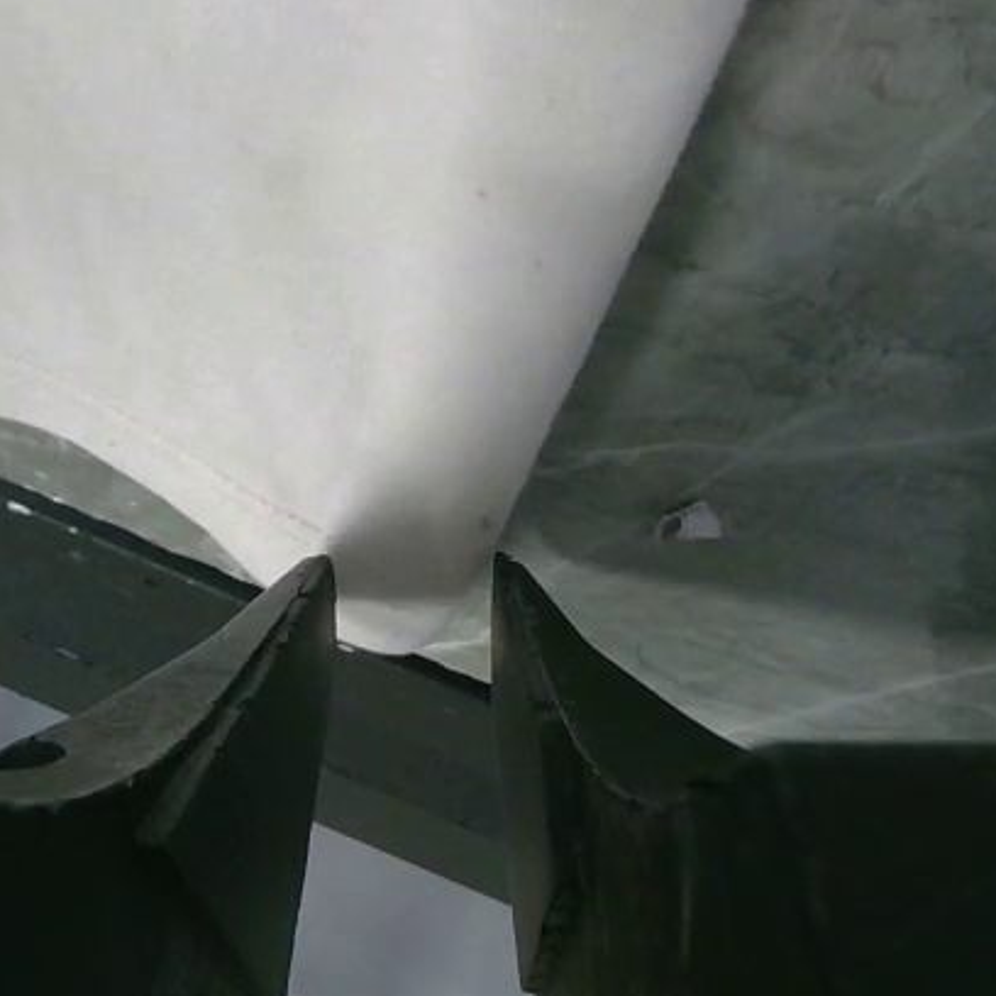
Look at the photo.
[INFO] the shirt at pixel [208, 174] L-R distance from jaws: Left by 2.3 centimeters.
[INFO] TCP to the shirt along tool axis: 1.9 centimeters.
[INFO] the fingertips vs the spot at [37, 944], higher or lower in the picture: Higher.
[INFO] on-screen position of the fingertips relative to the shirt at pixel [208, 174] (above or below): Below.
